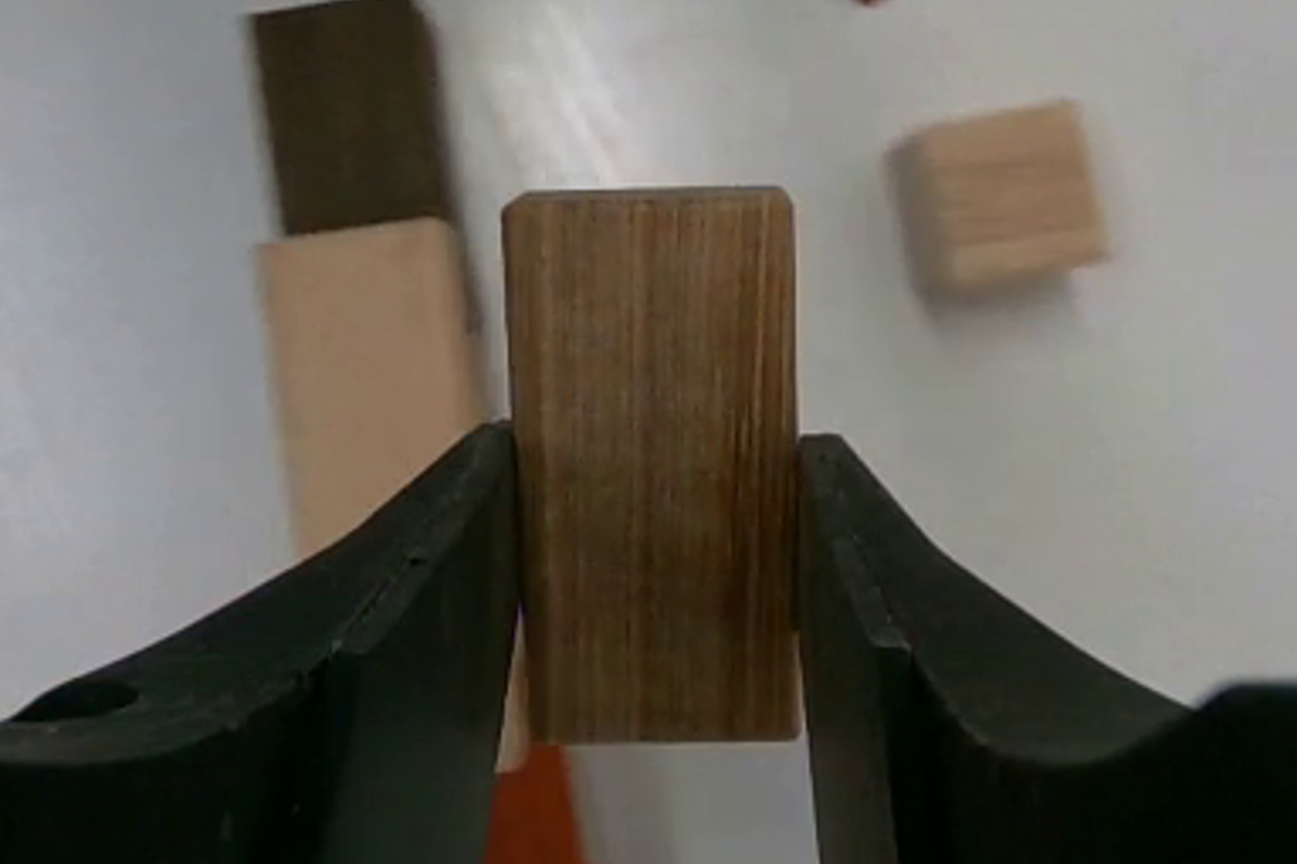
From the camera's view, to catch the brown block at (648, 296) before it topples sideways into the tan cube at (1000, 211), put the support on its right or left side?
Right.
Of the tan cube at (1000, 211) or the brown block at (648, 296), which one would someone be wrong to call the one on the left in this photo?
The tan cube.
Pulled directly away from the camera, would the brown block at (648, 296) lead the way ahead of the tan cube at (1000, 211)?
No.
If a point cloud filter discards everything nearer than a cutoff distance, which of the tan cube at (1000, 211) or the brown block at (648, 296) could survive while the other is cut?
The tan cube.
